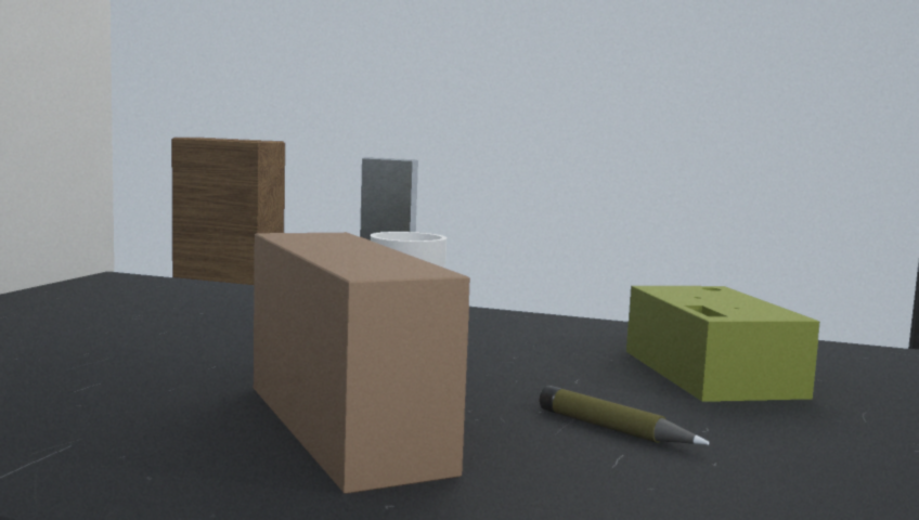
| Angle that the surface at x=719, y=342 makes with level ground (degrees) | 90 deg |
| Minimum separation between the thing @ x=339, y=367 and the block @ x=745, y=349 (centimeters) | 21.6 cm |
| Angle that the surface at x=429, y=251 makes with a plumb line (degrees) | 1 deg |
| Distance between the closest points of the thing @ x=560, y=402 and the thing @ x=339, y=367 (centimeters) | 9.6 cm |
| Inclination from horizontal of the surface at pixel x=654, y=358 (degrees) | 90 deg |
